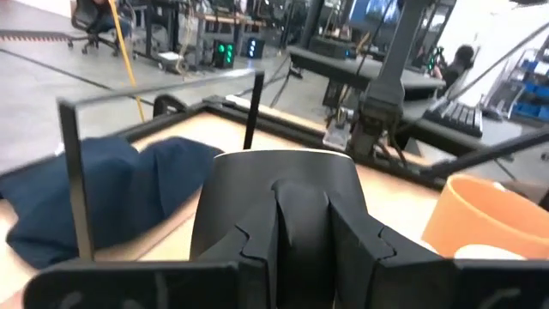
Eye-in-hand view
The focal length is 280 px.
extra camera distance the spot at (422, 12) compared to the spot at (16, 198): 252 mm
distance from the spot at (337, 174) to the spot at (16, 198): 309 mm
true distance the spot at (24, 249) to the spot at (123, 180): 94 mm
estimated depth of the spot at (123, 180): 247 mm
